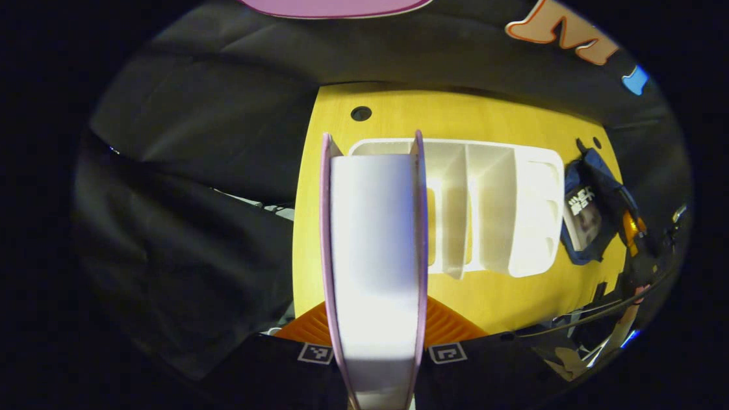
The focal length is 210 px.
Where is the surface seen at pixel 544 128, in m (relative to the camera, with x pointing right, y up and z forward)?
(0.532, 0.265, 0.404)

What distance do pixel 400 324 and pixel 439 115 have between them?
513 millimetres

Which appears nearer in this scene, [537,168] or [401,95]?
[537,168]

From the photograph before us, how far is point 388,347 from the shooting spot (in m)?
0.08

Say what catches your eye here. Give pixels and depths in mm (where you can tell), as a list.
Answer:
- thick book (373,247): 84 mm
- schoolbag (591,182)
- white bookshelf (497,208)

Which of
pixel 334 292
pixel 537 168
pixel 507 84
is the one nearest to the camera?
pixel 334 292

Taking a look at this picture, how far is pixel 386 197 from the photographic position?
0.274 feet

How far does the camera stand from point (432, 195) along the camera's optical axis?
437 mm

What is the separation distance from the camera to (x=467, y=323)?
87 mm

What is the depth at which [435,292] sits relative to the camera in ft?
1.38

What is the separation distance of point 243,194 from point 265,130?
0.791 feet

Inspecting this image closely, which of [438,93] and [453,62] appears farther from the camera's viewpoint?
[438,93]

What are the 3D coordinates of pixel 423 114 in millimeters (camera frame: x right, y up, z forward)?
(141, 255, 452)

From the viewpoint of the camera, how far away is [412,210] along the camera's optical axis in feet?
0.27

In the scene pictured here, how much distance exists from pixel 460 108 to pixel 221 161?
25.51 inches

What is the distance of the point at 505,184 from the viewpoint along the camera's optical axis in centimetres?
29.0

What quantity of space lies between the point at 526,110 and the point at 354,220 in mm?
676

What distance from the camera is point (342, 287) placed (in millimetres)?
84
